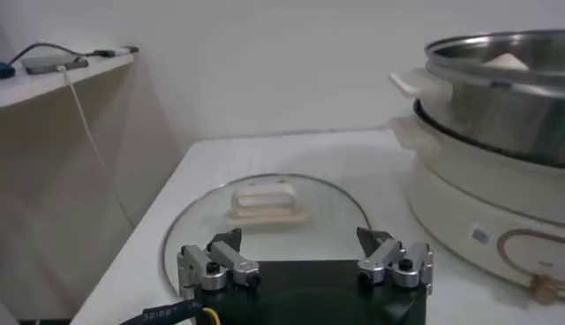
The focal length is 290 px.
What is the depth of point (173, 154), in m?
0.735
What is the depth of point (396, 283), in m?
0.152
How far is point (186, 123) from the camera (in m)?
0.696
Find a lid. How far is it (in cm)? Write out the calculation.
Position in the image: (297, 215)
Endpoints: (164, 241), (361, 207)
Apparent size = √((361 − 164)² + (241 − 207)²) = 200 px
Actual size ≈ 28.6 cm
Distance from the camera = focal length × actual size ÷ apparent size = 290 × 28.6 ÷ 200 = 41.5 cm
